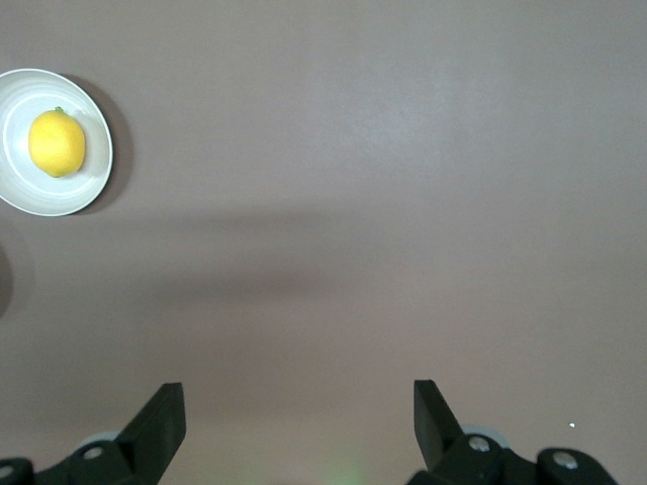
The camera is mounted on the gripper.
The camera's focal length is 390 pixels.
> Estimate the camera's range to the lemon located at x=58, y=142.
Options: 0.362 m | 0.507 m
0.507 m
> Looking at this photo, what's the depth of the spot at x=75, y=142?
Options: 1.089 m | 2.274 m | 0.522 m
0.522 m
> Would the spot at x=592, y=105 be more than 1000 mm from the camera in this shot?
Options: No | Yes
No
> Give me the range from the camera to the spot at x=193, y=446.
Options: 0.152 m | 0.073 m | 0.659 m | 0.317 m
0.659 m
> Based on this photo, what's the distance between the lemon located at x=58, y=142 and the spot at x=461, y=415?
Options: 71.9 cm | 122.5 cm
71.9 cm
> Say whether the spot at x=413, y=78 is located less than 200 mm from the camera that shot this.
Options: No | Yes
No
